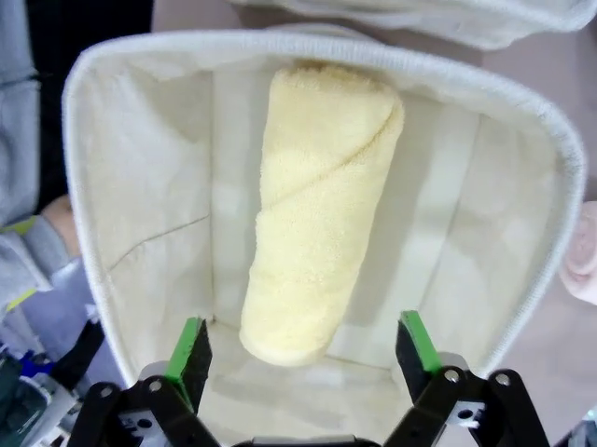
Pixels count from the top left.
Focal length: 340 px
Input: closest to cam between pixel (34, 342) and the yellow towel at (317, 204)?
Options: the yellow towel at (317, 204) | pixel (34, 342)
Output: the yellow towel at (317, 204)
Input: What's the distance between the yellow towel at (317, 204) and pixel (150, 388)?
Options: 47.8 centimetres | 6.9 centimetres | 13.2 centimetres | 25.1 centimetres
Output: 13.2 centimetres
Input: Give an estimate of the distance between pixel (34, 342) and pixel (284, 422).
Options: 472.9 centimetres | 324.1 centimetres
Output: 324.1 centimetres
Input: please estimate depth for pixel (150, 388)
Options: 38.7 centimetres | 9.3 centimetres | 19.0 centimetres
Output: 9.3 centimetres
